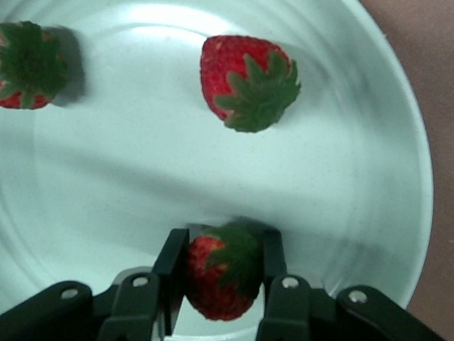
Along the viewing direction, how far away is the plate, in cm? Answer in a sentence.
Looking through the camera, the plate is about 16.9 cm away.
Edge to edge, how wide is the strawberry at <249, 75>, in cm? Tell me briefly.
The strawberry at <249, 75> has a width of 3.1 cm.
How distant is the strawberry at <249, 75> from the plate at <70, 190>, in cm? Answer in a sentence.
In the real scene, the plate at <70, 190> and the strawberry at <249, 75> are separated by 10.5 cm, point to point.
